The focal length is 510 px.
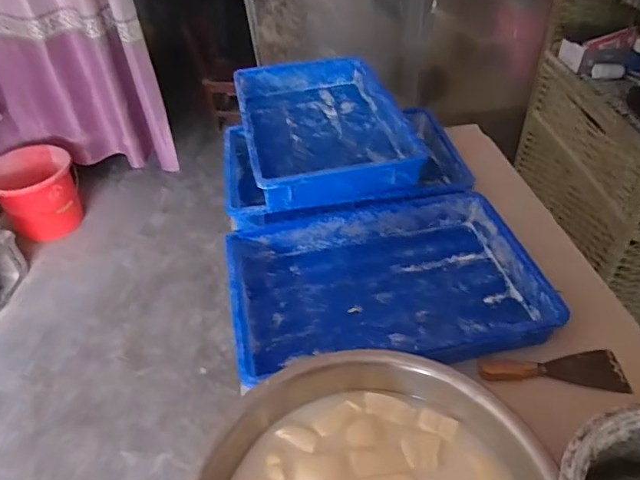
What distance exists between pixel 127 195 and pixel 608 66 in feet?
6.603

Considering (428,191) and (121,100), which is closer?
(428,191)

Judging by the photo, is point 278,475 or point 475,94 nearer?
point 278,475

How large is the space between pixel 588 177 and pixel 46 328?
1835 mm

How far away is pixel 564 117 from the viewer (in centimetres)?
145.7

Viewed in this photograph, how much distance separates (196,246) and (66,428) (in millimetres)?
726

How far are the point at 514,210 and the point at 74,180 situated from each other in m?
1.793

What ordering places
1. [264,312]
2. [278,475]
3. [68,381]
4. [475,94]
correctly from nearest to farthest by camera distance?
1. [278,475]
2. [264,312]
3. [68,381]
4. [475,94]

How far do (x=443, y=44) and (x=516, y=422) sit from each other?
167.3 cm

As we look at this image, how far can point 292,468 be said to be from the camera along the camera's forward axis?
578 mm

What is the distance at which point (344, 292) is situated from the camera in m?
0.847

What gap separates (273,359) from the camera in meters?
0.771

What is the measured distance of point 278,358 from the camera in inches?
30.39

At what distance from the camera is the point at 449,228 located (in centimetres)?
96.6

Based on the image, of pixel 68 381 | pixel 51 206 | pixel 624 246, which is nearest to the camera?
pixel 624 246

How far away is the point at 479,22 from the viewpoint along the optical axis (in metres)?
1.801

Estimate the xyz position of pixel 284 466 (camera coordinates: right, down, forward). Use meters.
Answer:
(-0.041, 0.258, 0.583)

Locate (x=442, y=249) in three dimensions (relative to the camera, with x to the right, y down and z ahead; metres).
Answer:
(0.222, 0.018, 0.927)

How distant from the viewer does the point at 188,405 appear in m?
1.610

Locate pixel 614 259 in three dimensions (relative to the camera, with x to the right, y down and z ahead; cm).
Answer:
(71.7, 4.9, 124.2)

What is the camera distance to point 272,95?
1.247 meters

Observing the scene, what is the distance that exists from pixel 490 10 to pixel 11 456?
6.848 feet

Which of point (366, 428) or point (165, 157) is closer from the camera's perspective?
point (366, 428)
